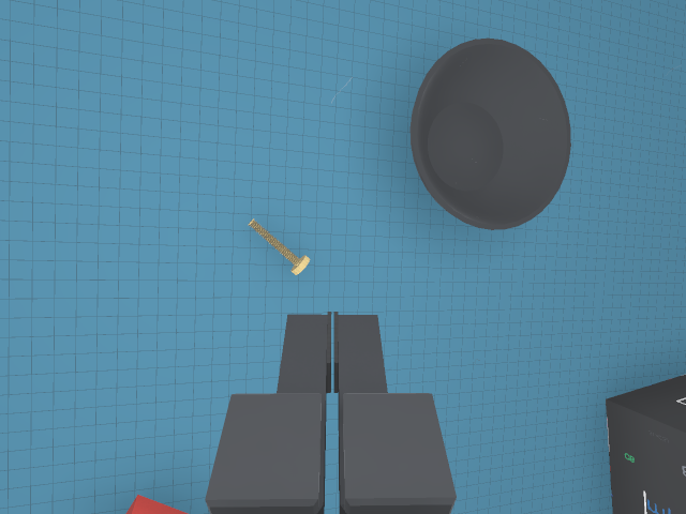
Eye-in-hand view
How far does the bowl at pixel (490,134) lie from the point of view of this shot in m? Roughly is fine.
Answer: 0.26 m
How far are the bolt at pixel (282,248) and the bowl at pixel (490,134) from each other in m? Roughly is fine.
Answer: 0.15 m
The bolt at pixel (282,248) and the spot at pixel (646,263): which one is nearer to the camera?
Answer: the bolt at pixel (282,248)
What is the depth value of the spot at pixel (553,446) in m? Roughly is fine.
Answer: 0.29 m
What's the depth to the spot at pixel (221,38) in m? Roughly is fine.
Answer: 0.21 m
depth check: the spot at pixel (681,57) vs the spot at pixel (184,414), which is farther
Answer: the spot at pixel (681,57)
